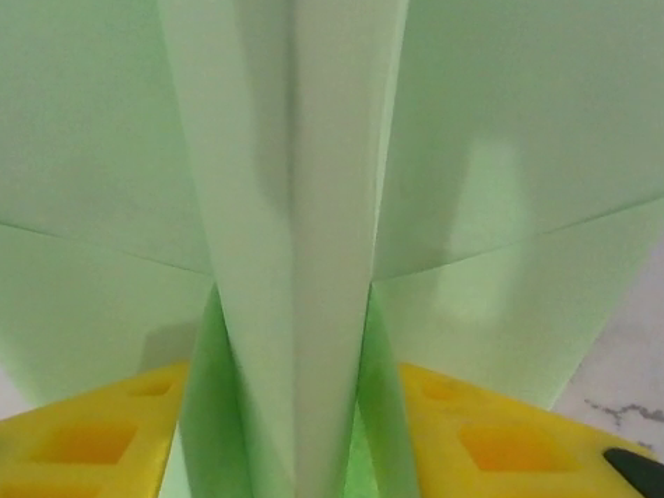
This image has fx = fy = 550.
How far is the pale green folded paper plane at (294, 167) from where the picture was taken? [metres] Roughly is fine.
Looks like 0.08 m.
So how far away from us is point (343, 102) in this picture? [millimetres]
Point (343, 102) sits about 79 mm away.
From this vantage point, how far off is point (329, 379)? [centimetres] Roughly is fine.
It's about 9 cm away.
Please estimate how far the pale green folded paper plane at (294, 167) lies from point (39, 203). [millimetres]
Roughly 43 mm in a straight line.
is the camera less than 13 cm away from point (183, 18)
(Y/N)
Y.
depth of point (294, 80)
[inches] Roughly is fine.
Approximately 3 in.
